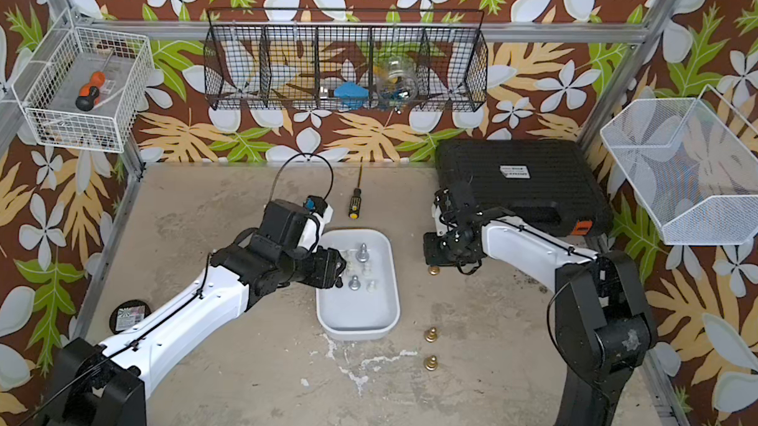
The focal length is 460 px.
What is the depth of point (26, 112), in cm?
75.8
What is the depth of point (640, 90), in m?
1.01
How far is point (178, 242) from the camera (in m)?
1.08
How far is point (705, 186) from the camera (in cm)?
81.9
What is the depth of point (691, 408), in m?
0.87
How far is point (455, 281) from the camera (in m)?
1.01
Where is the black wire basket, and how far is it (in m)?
(292, 60), 0.995 m
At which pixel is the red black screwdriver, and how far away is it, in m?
(88, 93), 0.807 m
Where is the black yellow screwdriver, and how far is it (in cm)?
(355, 212), 111.2 cm
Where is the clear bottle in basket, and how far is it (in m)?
(397, 72), 0.932 m
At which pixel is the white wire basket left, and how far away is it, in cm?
(82, 89), 81.7 cm
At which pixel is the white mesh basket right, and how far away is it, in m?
(701, 176), 0.830 m
